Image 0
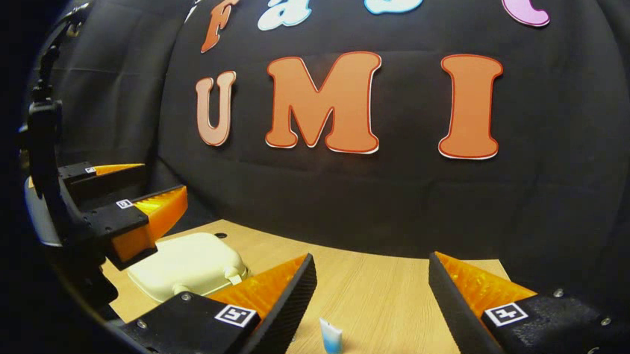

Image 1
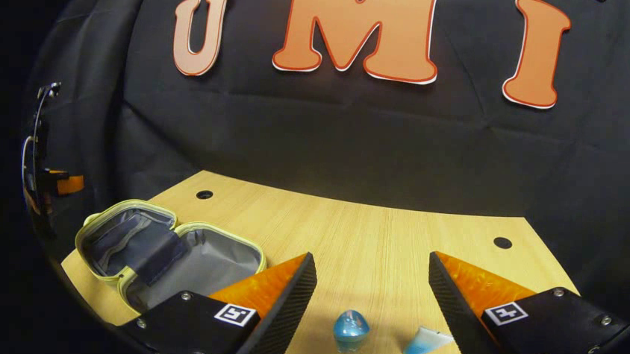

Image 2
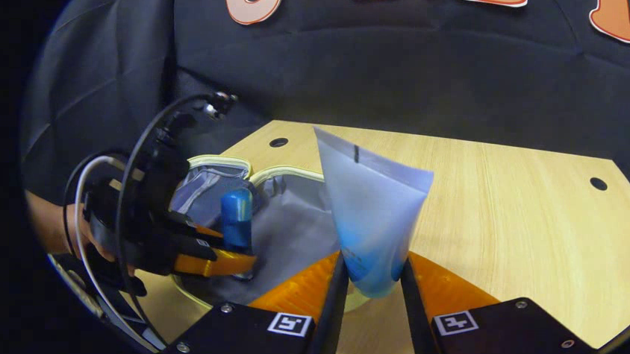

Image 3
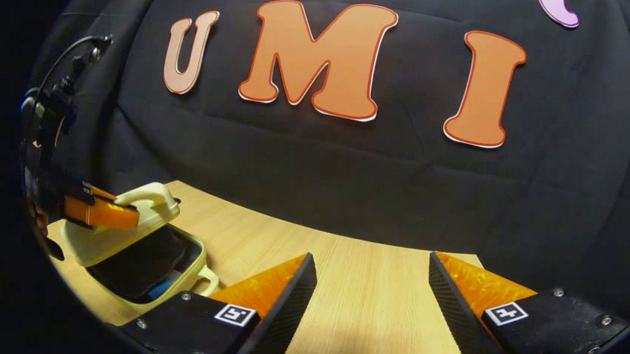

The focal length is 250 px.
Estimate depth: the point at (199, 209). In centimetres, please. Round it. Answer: about 70 centimetres
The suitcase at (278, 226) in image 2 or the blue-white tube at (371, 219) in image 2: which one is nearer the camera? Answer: the blue-white tube
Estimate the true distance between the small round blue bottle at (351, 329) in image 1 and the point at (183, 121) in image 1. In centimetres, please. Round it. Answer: about 76 centimetres
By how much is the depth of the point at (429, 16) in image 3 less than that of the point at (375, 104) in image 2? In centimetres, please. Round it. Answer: 18 centimetres
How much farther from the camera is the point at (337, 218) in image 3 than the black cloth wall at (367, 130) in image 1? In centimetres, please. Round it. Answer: 14 centimetres
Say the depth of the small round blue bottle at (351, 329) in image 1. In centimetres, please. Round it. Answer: about 20 centimetres
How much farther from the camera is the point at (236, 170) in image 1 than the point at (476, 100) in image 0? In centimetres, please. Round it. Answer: 28 centimetres
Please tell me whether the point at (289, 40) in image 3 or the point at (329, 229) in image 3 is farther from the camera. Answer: the point at (329, 229) in image 3
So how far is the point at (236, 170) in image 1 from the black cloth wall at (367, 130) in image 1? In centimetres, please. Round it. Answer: about 43 centimetres
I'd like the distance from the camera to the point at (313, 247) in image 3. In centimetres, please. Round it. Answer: about 61 centimetres
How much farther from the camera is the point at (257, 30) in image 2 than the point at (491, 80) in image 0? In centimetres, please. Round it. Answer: 11 centimetres
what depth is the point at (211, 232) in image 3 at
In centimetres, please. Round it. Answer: about 60 centimetres
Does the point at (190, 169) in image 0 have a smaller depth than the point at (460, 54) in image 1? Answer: no
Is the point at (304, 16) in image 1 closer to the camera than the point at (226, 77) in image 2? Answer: yes
